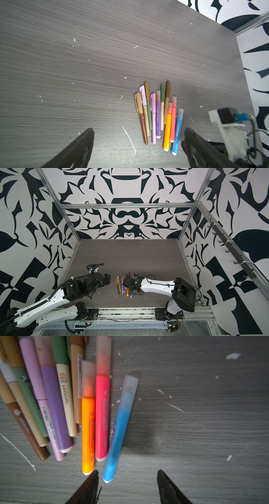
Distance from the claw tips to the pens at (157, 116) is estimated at 8.4 inches.
